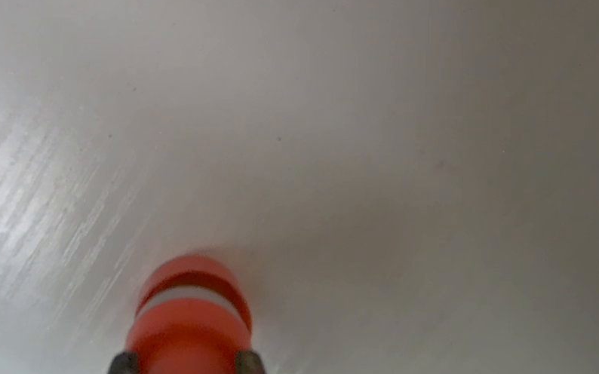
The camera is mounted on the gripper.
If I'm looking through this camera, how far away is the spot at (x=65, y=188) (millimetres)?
The spot at (x=65, y=188) sits about 107 millimetres away.
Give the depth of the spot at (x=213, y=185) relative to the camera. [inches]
4.6 inches.
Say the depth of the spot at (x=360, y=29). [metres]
It's about 0.117 metres away.
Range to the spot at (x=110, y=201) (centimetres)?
It's about 11.1 centimetres away.
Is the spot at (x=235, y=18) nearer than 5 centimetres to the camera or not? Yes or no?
No
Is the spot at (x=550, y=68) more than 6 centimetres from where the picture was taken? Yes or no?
Yes
